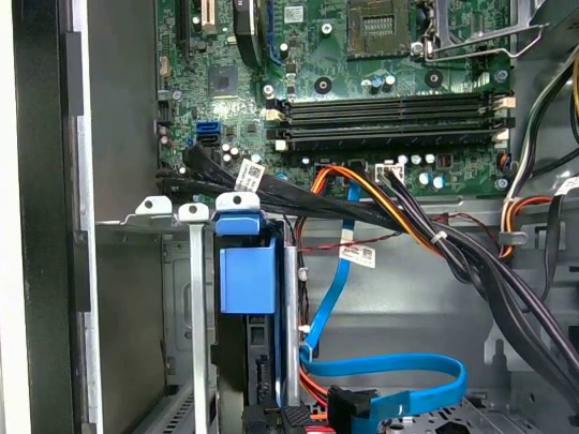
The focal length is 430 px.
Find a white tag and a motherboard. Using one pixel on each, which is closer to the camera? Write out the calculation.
White tag: at (252, 171), depth ≈ 23.3 cm
Motherboard: at (295, 86), depth ≈ 30.1 cm
Depths: 23.3 < 30.1
Answer: white tag
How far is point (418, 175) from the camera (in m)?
0.288
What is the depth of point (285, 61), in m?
0.301
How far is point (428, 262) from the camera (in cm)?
31.2
